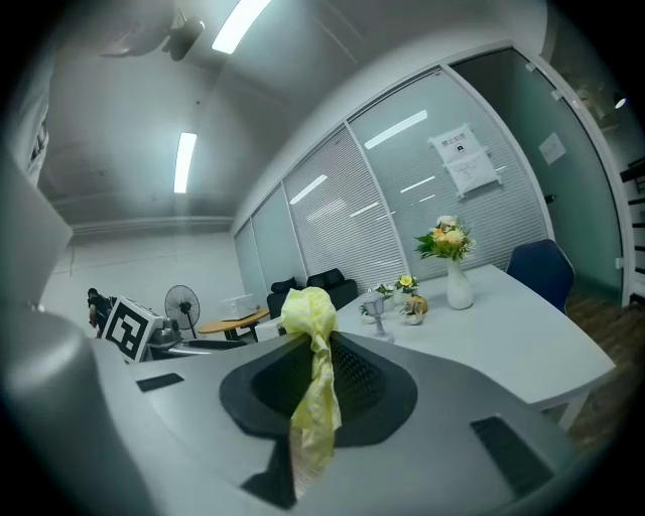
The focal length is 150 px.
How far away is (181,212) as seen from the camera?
246.6 centimetres

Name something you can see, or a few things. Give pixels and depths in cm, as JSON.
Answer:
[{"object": "cloth", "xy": [313, 376], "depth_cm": 9.6}, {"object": "lamp", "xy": [375, 311], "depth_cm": 45.1}]

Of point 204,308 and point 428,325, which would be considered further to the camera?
point 204,308

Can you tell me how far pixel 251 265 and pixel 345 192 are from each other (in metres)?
2.379

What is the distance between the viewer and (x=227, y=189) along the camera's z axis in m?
2.671

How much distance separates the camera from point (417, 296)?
585 mm

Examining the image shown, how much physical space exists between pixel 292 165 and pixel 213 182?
5.803 feet

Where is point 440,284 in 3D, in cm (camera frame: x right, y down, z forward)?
(74.3, 17.3, 78.3)

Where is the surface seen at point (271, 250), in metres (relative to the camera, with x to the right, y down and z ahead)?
(-0.770, -0.097, 2.350)

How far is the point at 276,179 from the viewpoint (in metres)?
2.086

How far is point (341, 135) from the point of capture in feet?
4.401

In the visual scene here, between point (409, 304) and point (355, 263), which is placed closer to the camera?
point (409, 304)

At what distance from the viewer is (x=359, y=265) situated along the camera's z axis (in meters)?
1.375

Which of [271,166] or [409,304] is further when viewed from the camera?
[271,166]

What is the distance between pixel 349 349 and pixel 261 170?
2.966 meters

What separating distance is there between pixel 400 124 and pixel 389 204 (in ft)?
2.344

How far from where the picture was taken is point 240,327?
1.422 meters

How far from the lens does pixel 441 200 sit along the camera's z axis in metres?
0.876
